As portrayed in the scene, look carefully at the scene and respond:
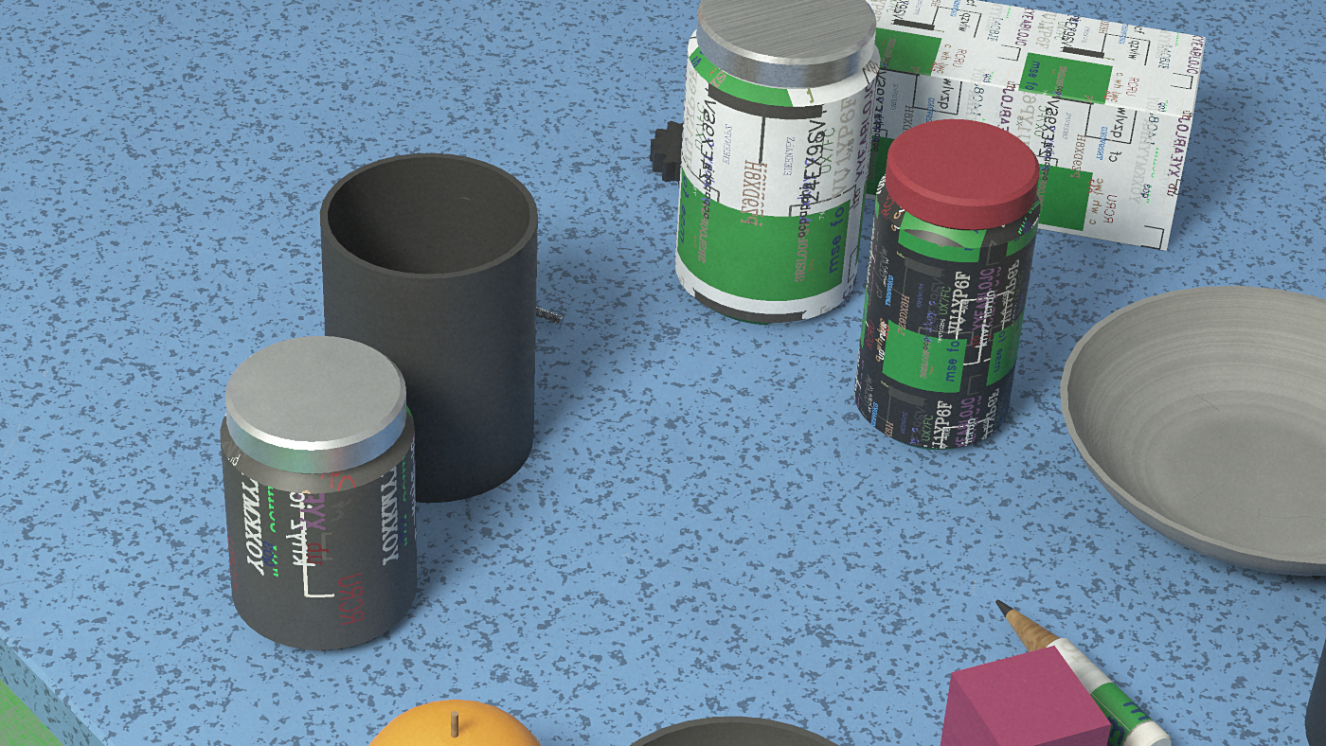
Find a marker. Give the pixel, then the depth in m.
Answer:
(1096, 683), 1.004 m

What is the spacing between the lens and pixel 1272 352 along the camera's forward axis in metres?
1.165

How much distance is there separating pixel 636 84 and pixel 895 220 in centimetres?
30.2

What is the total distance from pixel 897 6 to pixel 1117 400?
9.41 inches

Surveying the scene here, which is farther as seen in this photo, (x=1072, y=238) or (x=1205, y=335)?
(x=1072, y=238)

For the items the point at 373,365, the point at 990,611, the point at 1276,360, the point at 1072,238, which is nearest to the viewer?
the point at 373,365

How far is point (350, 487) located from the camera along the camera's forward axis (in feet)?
3.179

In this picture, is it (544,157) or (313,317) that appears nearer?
(313,317)

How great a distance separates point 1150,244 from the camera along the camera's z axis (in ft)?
4.099

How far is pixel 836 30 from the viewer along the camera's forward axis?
1.124m

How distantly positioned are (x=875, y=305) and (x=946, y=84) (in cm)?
16.5

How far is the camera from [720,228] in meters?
1.162

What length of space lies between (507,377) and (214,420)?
0.452 feet

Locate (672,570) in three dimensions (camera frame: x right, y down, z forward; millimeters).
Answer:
(4, 78, 1066)

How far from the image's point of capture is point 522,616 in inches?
41.02

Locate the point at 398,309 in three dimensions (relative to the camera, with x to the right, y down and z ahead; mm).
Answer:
(-101, -24, 1031)

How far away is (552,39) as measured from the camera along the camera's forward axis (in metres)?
1.371

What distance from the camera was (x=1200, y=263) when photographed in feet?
4.081
